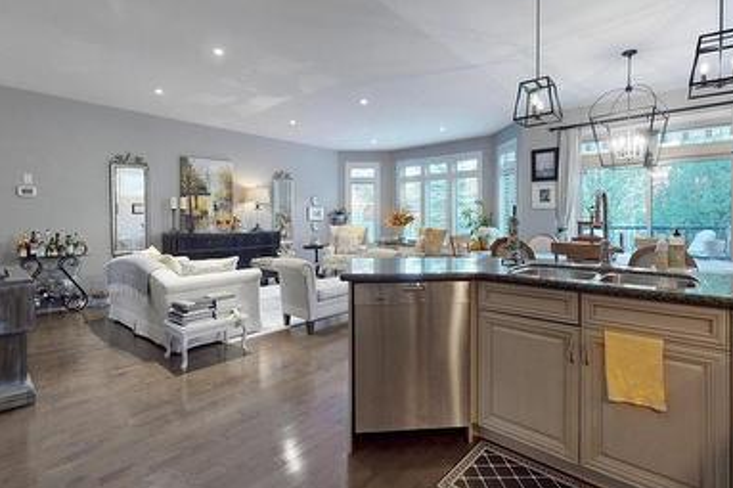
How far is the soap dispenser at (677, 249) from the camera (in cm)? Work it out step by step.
Edges: (675, 229), (678, 269)
Real span: about 22.0 cm
Span in pixels = sqrt((678 - 675)^2 + (269 - 229)^2) = 40 px
Focal length: about 390 px
Distance = focal length * real span / span in pixels = 390 * 22.0 / 40 = 214.5 cm
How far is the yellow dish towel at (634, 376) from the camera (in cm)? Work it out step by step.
Edges: (634, 333), (634, 406)
Real span: about 30.7 cm
Span in pixels = 406 - 333 = 73 px
Distance = focal length * real span / span in pixels = 390 * 30.7 / 73 = 164.0 cm
